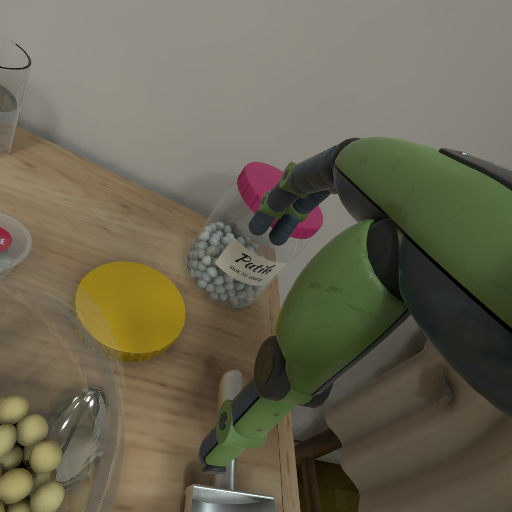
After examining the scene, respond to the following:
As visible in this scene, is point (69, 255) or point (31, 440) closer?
point (31, 440)

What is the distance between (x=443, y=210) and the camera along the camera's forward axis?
0.065 m

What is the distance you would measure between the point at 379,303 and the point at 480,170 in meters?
0.037

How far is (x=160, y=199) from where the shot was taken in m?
0.433

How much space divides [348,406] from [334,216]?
1.718ft

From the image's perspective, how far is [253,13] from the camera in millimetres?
322

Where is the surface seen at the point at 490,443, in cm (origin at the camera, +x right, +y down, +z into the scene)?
(37.8, 30.3, 51.5)

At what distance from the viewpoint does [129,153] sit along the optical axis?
1.370 feet

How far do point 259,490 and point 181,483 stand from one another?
0.220ft

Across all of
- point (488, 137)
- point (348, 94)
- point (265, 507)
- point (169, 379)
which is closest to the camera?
point (265, 507)

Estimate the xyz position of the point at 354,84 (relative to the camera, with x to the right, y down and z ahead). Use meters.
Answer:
(0.114, -0.198, 0.368)

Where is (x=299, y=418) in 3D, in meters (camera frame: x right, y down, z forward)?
(0.136, 0.510, 1.001)

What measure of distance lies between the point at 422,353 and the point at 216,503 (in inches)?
22.49

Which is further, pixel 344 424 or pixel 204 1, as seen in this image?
pixel 344 424

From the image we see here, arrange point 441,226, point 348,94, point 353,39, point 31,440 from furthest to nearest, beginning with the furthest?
point 348,94 > point 353,39 > point 31,440 > point 441,226

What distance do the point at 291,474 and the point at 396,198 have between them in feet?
0.947

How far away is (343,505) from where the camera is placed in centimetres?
117.0

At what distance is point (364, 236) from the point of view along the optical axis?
8.0 cm

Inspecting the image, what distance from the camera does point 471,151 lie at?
0.425 meters

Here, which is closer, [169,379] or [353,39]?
[169,379]

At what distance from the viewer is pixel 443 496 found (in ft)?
1.714

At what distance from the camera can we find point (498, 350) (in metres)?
0.051

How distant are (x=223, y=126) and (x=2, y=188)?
9.56 inches
